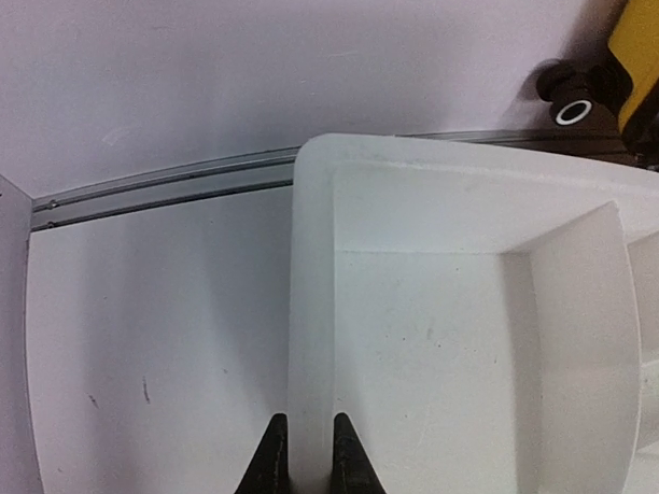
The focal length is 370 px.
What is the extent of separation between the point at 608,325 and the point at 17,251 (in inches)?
20.59

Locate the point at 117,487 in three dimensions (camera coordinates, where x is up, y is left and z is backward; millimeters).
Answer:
(-237, 203, -265)

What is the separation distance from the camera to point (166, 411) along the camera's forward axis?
29.5 cm

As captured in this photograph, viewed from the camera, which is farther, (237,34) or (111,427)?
(111,427)

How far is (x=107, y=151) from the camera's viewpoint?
330mm

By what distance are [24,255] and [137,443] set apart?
25.8 centimetres

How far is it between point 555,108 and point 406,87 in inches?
6.58

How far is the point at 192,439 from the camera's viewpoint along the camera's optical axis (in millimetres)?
289

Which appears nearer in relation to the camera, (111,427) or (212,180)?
(111,427)

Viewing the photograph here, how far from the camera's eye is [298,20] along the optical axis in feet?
0.806

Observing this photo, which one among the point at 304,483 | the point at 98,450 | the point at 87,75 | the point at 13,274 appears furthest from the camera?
the point at 13,274

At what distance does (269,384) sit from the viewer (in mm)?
311

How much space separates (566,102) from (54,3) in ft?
1.515

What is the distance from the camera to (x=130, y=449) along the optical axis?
0.915 feet

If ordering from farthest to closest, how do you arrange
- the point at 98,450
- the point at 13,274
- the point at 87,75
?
the point at 13,274 > the point at 98,450 > the point at 87,75

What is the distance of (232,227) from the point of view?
355 millimetres

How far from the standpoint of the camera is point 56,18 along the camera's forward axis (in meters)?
0.174

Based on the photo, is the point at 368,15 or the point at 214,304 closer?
the point at 368,15

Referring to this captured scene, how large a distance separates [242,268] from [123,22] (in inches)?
9.46

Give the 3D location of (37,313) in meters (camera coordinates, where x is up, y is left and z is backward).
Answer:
(-0.075, 0.319, -0.310)

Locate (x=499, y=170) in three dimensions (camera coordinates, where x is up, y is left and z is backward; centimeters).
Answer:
(2.1, -4.7, -9.3)

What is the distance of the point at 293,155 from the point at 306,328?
0.335m

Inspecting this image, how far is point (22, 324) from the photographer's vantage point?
30.7 cm
